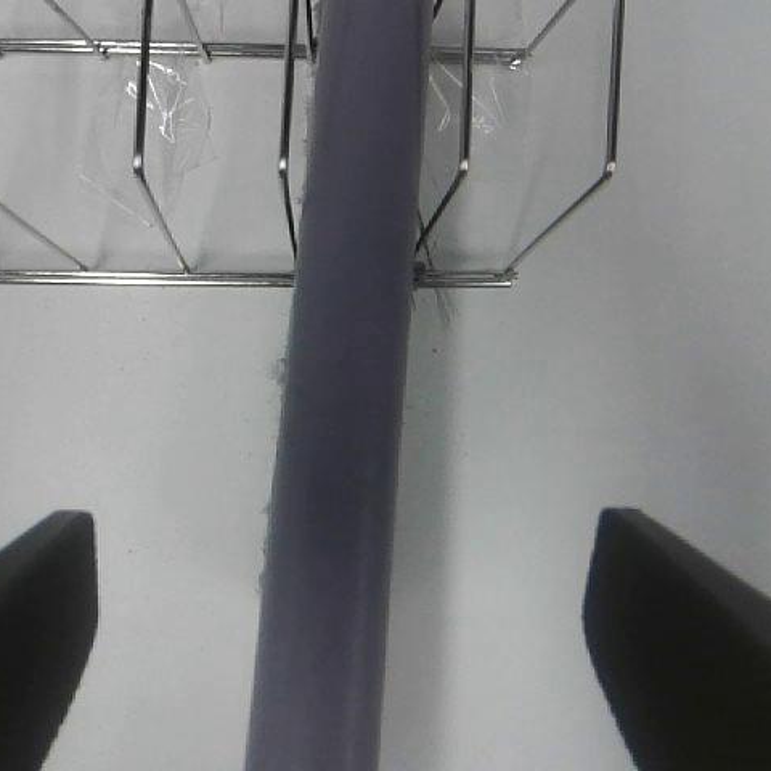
Distance from the end of the fingers to the brush handle at pixel (342, 402), please.
Options: 3.6 cm | 6.2 cm | 10.6 cm
6.2 cm
